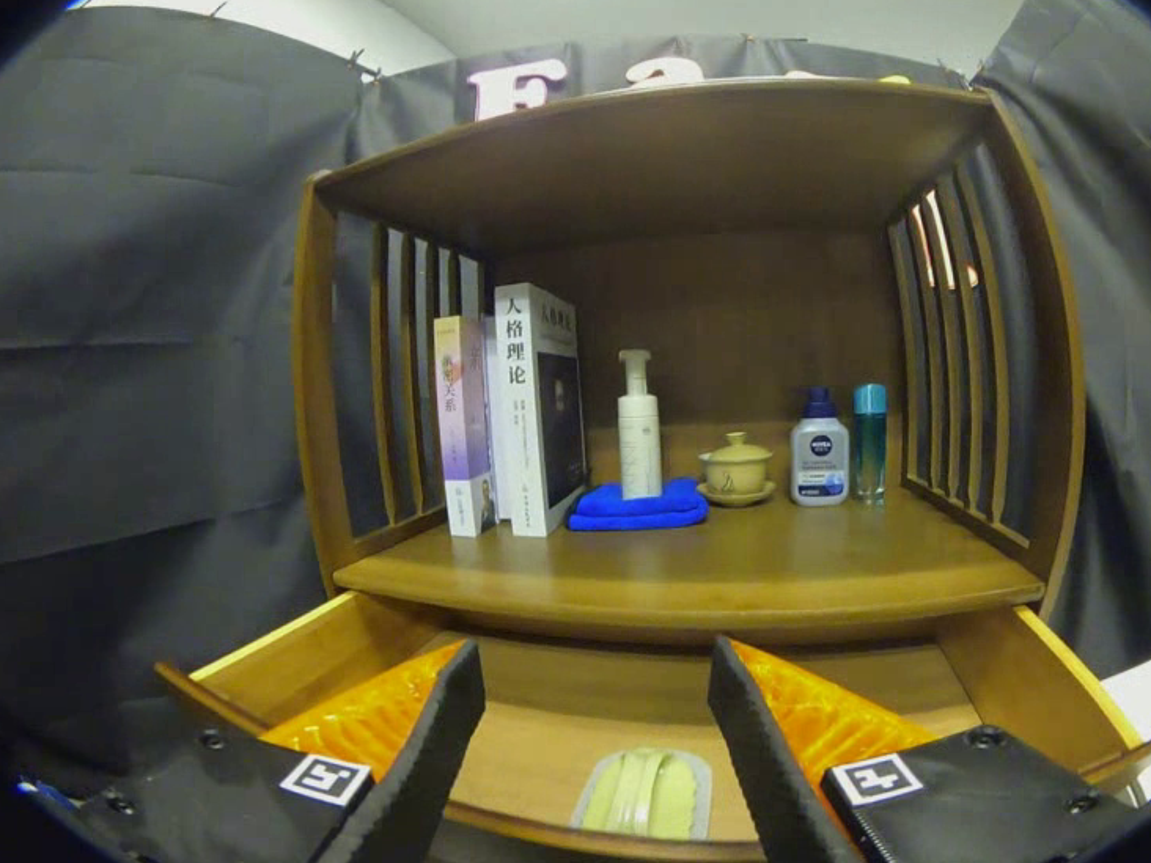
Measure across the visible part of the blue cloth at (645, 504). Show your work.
Physical size ≈ 12.6 cm
Edge pixels: (576, 508), (705, 501)
Apparent size = √((705 − 576)² + (508 − 501)²) = 129 px
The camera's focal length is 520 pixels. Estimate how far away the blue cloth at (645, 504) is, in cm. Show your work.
Distance from the camera = focal length × physical size / apparent size = 520 × 12.6 / 129 = 50.8 cm
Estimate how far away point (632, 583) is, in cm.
35.3
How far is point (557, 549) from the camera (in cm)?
44.0
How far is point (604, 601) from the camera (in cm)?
32.3
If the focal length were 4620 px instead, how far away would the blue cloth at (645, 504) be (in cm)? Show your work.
Distance from the camera = focal length × physical size / apparent size = 4620 × 12.6 / 129 = 451.3 cm
